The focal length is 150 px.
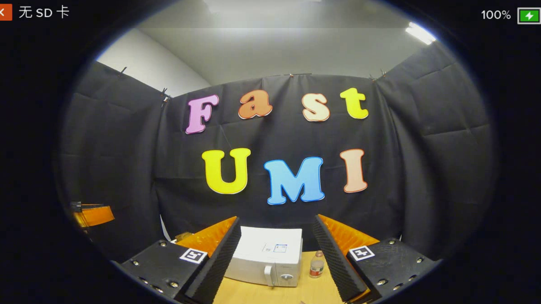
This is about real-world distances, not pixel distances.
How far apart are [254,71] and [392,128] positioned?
7.785 ft

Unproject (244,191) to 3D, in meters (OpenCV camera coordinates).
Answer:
(-0.141, 0.244, 0.756)

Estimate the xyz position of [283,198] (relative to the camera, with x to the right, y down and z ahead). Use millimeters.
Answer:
(66, 274, 711)

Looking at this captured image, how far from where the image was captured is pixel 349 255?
0.057 m

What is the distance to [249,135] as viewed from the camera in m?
0.822

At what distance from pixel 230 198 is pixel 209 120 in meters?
0.583

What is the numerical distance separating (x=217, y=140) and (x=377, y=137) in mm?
996

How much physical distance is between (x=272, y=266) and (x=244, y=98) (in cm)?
101.4

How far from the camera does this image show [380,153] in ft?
2.254

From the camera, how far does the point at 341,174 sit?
70.4cm

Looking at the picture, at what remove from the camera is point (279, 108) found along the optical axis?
2.786 ft

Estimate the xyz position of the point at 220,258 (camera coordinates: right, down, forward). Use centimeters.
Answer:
(-3.7, 8.5, 7.2)

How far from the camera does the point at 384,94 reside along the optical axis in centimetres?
74.9

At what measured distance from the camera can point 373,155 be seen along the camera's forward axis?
695 millimetres

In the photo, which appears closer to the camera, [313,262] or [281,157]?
[313,262]

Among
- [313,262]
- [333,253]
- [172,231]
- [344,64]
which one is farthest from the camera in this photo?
[344,64]

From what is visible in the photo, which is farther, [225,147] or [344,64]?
[344,64]

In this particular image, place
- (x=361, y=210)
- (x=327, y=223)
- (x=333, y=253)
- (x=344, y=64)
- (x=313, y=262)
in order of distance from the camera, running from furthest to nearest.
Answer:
(x=344, y=64), (x=361, y=210), (x=313, y=262), (x=327, y=223), (x=333, y=253)

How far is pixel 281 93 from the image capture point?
87.8 cm

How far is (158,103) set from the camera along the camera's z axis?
0.878 meters

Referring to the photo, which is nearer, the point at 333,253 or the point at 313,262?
the point at 333,253

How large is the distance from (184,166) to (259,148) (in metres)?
0.518

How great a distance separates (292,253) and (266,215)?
1.159 ft
